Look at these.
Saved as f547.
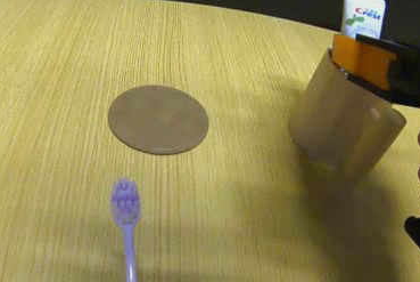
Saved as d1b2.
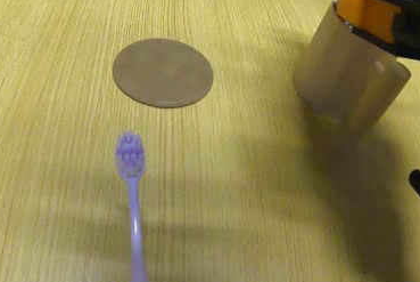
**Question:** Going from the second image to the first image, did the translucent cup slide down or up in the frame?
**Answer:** down

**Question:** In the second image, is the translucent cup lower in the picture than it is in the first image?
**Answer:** no

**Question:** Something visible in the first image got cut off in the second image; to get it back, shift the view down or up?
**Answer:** up

